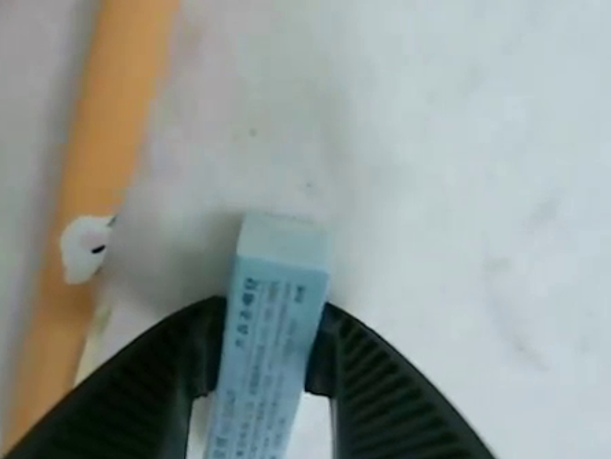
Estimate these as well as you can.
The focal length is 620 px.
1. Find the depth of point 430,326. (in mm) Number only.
148
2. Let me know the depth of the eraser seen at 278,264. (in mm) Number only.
116
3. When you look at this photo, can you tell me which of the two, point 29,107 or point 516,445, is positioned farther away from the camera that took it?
point 516,445
